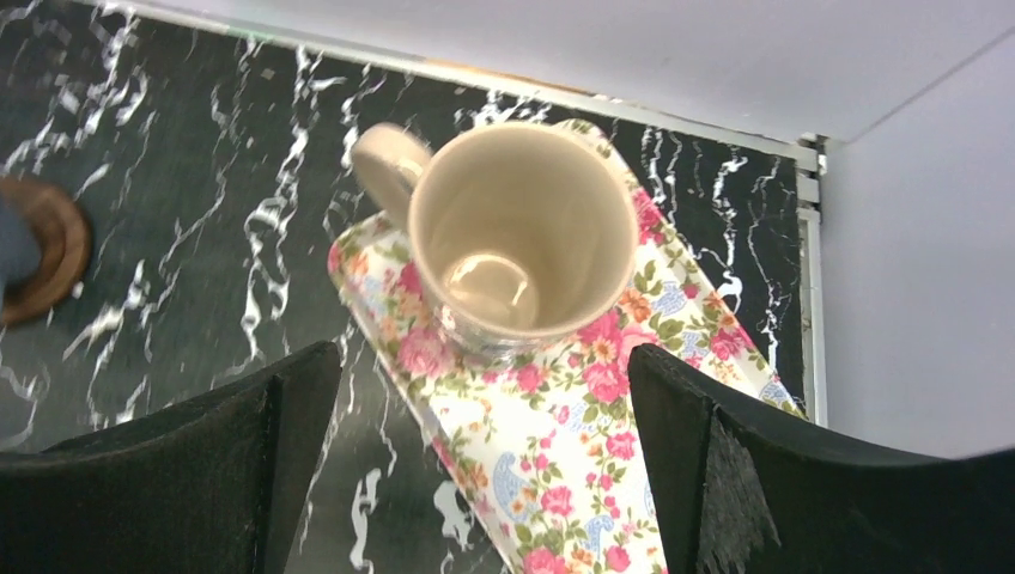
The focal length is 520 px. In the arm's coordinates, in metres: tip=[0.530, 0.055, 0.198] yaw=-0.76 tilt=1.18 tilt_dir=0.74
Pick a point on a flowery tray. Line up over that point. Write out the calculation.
Flowery tray: pixel (527, 423)
Going straight down, the gripper lands at: (445, 406)
Gap right in the image ~ 0.050 m
Gap up in the image ~ -0.010 m
Image right, in the arm's axes = (cos(yaw), sin(yaw)) = (cos(-0.76), sin(-0.76)) = (0.725, -0.689)
Image up, in the arm's axes = (-sin(yaw), cos(yaw)) = (0.689, 0.725)
Move = gap right * image right + gap up * image up = 0.050 * (0.725, -0.689) + (-0.010) * (0.689, 0.725) = (0.029, -0.042) m
Goal = tip + move = (0.530, 0.055) + (0.029, -0.042) = (0.559, 0.013) m
Length of the move = sqrt(0.029**2 + (-0.042)**2) = 0.051 m
Already lined up (within 0.02 m)? 0.051 >= 0.02, so no
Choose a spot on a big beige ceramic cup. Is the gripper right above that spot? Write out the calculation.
Big beige ceramic cup: pixel (509, 206)
Going straight down, the gripper lands at: (445, 406)
Gap right in the image ~ 0.027 m
Gap up in the image ~ 0.100 m
Image right, in the arm's axes = (cos(yaw), sin(yaw)) = (cos(-0.76), sin(-0.76)) = (0.725, -0.689)
Image up, in the arm's axes = (-sin(yaw), cos(yaw)) = (0.689, 0.725)
Move = gap right * image right + gap up * image up = 0.027 * (0.725, -0.689) + 0.100 * (0.689, 0.725) = (0.088, 0.054) m
Goal = tip + move = (0.530, 0.055) + (0.088, 0.054) = (0.618, 0.109) m
Length of the move = sqrt(0.088**2 + 0.054**2) = 0.103 m
Lined up (within 0.02 m)? 0.103 >= 0.02, so no
